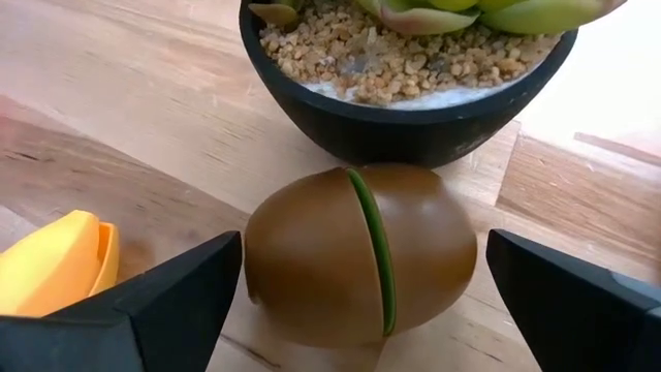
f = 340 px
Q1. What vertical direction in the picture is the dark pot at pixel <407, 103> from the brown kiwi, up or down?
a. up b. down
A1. a

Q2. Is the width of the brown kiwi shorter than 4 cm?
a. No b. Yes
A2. a

